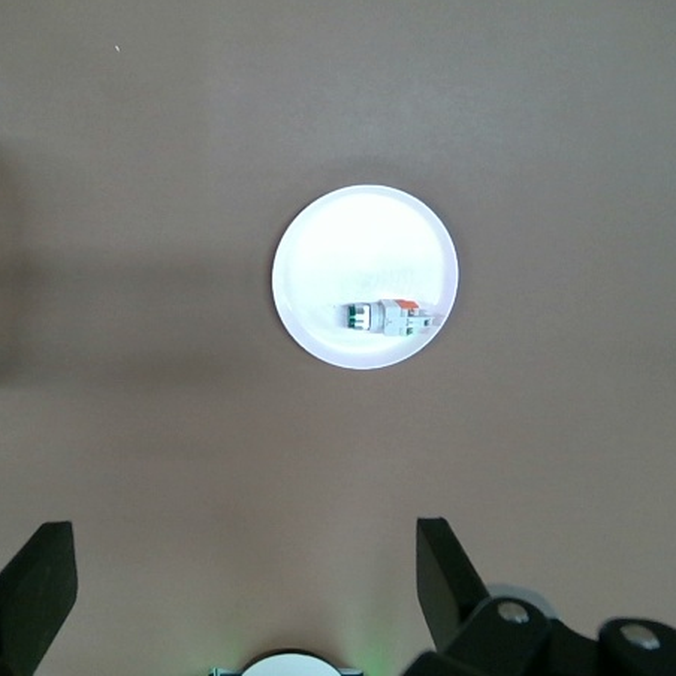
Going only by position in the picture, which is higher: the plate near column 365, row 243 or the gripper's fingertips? the plate near column 365, row 243
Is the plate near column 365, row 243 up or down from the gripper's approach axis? up
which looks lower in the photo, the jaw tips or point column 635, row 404 the jaw tips
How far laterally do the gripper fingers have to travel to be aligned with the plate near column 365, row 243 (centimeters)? right 9.6cm
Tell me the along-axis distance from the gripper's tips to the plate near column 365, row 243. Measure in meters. 0.424m
